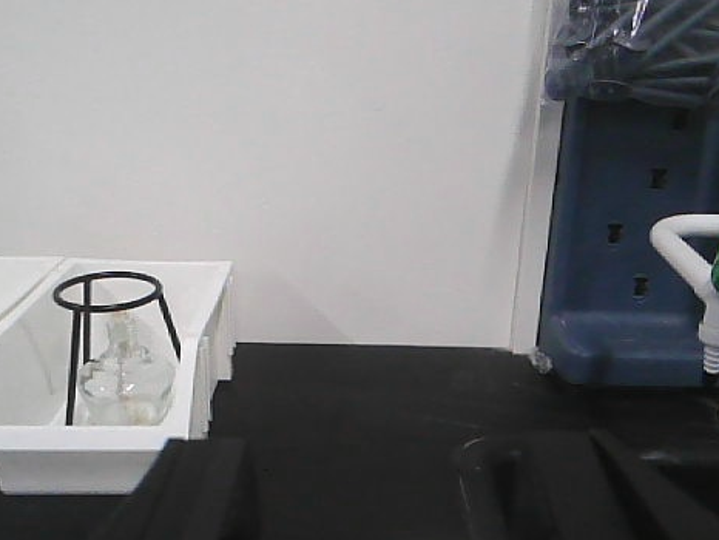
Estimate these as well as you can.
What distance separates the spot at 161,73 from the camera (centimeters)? approximately 73.2 centimeters
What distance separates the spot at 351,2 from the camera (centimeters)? approximately 70.9 centimeters
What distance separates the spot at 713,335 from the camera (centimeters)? approximately 48.1 centimeters
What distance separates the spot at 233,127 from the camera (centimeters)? approximately 74.7 centimeters
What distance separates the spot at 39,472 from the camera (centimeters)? approximately 55.9 centimeters
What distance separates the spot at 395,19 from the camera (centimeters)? approximately 71.2 centimeters
